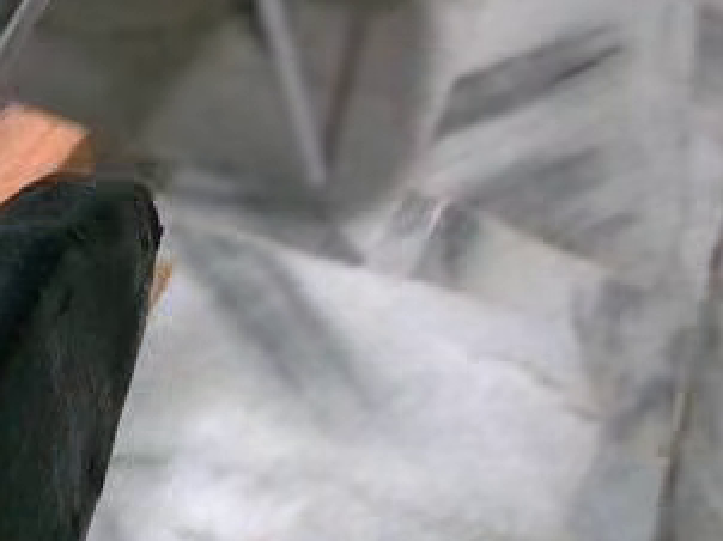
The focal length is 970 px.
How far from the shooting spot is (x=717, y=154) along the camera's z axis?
1160 mm

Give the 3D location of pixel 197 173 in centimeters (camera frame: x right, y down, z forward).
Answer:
(-17.9, -10.8, 107.1)

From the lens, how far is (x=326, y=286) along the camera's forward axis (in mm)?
998

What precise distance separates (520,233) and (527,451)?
0.837 ft

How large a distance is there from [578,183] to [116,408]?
1.061 meters

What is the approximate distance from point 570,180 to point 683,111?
0.700ft

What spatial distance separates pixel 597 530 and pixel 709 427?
0.536ft

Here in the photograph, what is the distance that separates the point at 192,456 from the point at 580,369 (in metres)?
0.380

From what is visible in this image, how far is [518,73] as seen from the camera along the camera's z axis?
121.7 cm

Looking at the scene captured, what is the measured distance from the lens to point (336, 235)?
3.395ft

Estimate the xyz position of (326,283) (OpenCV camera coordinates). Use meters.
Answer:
(-0.033, 0.012, 0.999)

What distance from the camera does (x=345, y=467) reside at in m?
0.889

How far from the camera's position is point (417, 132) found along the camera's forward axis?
3.732 ft

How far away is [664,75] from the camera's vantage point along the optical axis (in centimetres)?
124.0

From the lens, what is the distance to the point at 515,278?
40.28 inches

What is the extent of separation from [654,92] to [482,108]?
0.238 m

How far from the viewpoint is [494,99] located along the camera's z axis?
1.182m

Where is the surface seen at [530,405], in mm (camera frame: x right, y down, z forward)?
(164, 128, 938)
